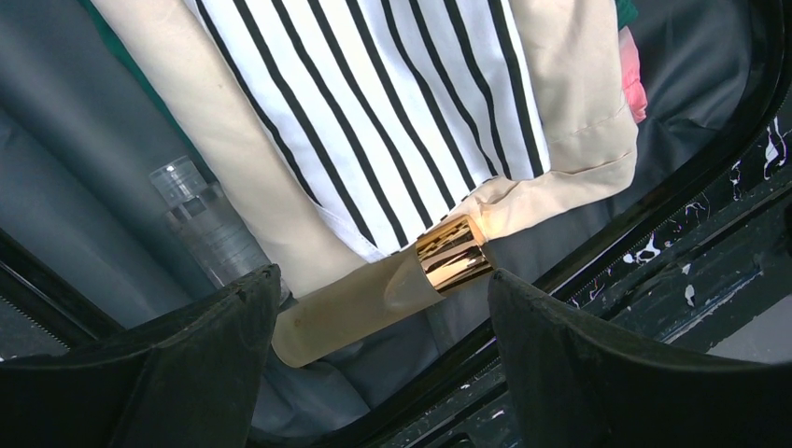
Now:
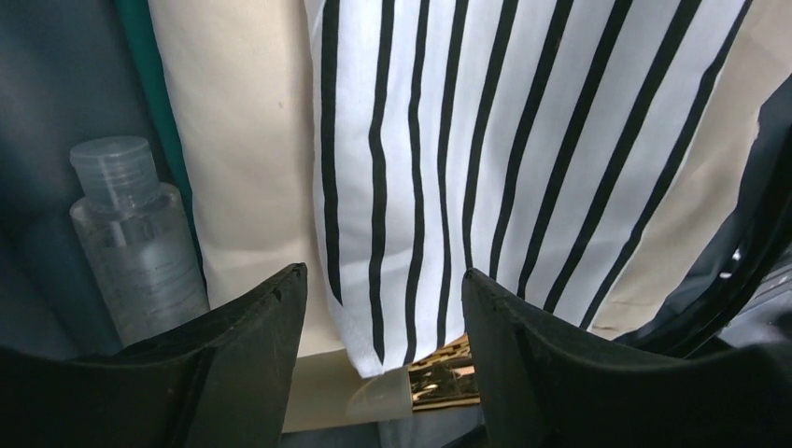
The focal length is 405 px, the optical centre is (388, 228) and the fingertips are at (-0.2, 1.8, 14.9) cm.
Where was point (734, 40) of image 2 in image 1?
out of view
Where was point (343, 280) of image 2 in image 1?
[313, 187]
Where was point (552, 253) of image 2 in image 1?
[475, 106]
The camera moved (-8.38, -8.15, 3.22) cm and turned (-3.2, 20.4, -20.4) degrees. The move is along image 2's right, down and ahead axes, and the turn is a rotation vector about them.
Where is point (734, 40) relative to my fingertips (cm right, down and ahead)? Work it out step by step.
Same point in image 1: out of view, so can't triangulate
Depth ~ 13.8 cm
Right of the camera ~ 12.0 cm
Down from the camera ~ -6.5 cm
From the fingertips = (right, down, depth) - fingertips = (12.0, -6.5, 13.8) - (-0.2, 1.8, 14.9) = (12.2, -8.3, -1.1) cm
Between the fingers? no
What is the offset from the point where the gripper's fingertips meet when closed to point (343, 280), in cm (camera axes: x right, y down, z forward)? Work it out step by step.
Same point in image 1: (313, 187)
Lens distortion: small
Corrected for the turn = (313, 187) rotated by (3.2, -20.4, 20.4) degrees = (175, 102)
Shift in y = 102 - 280 = -178 px
Pixels from centre = 102 - 228 = -126 px
Depth = (focal length * move down - pixels from centre * move ahead) / shift = (405 * (-8.15) - (-126) * 3.22) / (-178) = (-3300.75 - (-405.72)) / (-178) = -2895.03 / (-178) = 16.3 cm
Right of the camera = (x - centre x) * depth / focal length = (343 - 388) * 16.3 / 405 = -1.8 cm
Down from the camera = (y - centre y) * depth / focal length = (280 - 228) * 16.3 / 405 = 2.1 cm
From the fingertips = (right, down, depth) - fingertips = (-1.8, 2.1, 16.3) - (-0.2, 1.8, 14.9) = (-1.6, 0.3, 1.4) cm
Between the fingers? maybe
